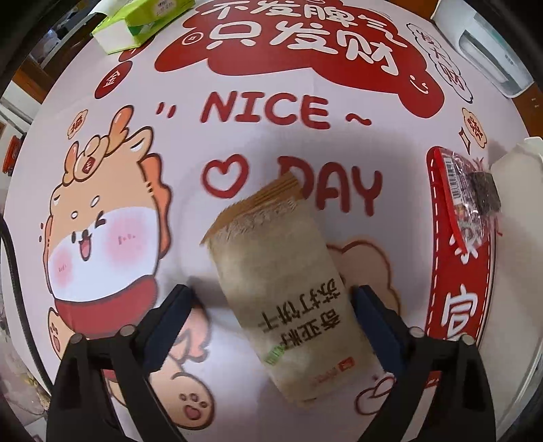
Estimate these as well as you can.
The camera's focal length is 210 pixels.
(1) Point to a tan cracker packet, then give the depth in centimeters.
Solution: column 288, row 286, 10.0 centimeters
